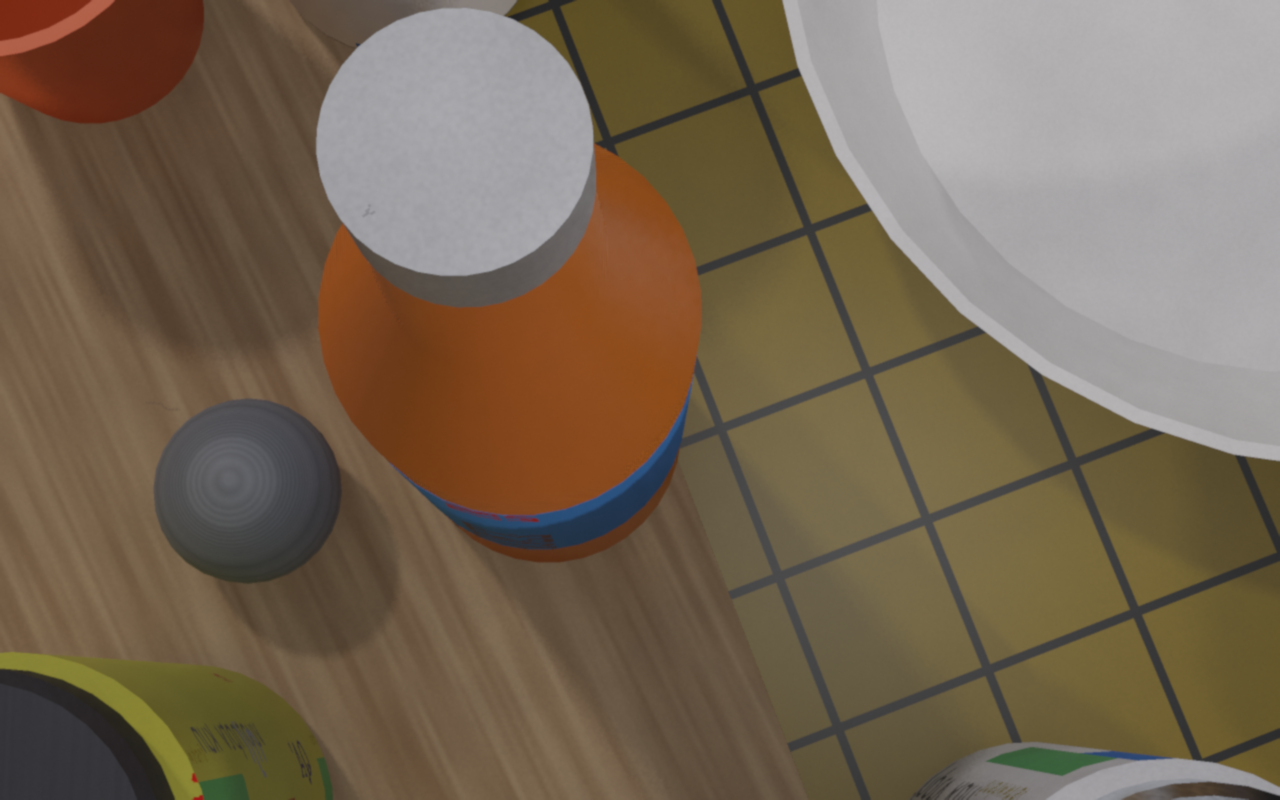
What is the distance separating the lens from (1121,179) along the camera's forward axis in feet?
1.448

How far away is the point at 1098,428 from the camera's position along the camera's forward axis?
43.7cm

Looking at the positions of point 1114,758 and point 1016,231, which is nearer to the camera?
point 1114,758

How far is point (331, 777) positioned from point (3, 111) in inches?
6.79

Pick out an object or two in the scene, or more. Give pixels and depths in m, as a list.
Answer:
- bottle [501, 288]: 0.215 m

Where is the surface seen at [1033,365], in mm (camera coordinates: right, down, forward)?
(81, -7, 393)

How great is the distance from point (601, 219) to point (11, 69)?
0.605ft

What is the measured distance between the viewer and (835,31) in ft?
1.379

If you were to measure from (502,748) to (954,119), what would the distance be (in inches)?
6.95

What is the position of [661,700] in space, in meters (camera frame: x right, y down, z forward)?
(0.005, 0.067, 0.428)

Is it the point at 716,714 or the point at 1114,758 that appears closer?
the point at 1114,758

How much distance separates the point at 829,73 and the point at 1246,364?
11.8 cm

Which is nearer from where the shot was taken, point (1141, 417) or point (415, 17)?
point (415, 17)

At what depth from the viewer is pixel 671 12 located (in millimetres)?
451

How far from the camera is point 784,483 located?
0.435m

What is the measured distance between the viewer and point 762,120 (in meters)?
0.448

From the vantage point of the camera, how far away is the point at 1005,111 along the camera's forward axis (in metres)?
0.444

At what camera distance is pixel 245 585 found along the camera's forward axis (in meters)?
0.431
